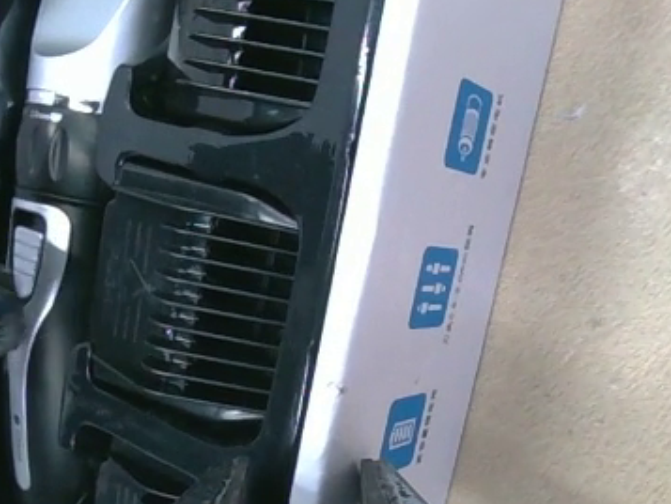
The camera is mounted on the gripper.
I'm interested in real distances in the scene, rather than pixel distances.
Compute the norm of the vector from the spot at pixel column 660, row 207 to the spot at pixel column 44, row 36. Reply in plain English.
Measured point to point, the spot at pixel column 660, row 207 and the spot at pixel column 44, row 36 are 14 centimeters apart.

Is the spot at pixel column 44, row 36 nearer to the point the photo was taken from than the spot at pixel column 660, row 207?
No.

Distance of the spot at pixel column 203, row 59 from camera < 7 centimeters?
No.

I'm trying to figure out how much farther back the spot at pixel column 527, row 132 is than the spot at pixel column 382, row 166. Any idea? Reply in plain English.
Seen from the camera, the spot at pixel column 527, row 132 lies further off than the spot at pixel column 382, row 166 by about 5 centimeters.

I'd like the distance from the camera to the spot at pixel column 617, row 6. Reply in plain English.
The spot at pixel column 617, row 6 appears at a camera distance of 17 centimeters.

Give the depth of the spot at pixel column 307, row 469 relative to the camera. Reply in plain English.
Seen from the camera, the spot at pixel column 307, row 469 lies at a depth of 13 centimeters.

